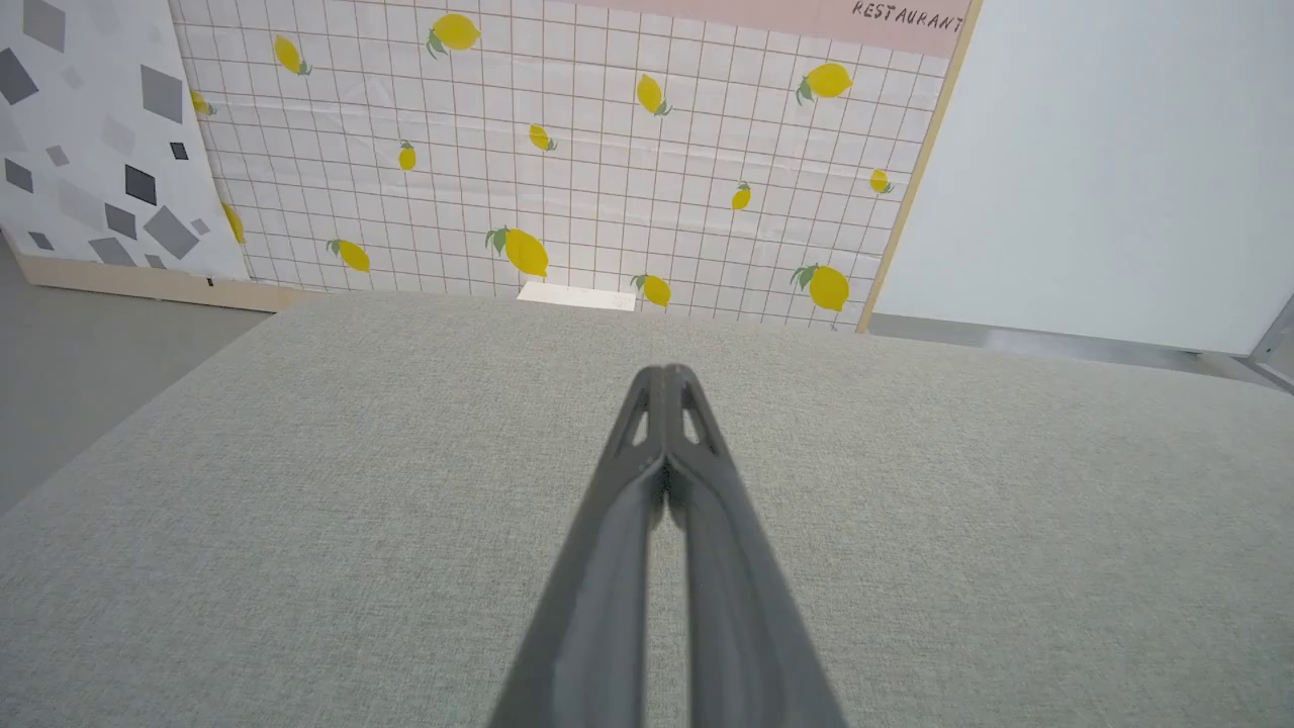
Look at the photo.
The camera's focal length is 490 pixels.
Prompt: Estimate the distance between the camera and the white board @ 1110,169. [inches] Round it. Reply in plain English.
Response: Approximately 38 inches.

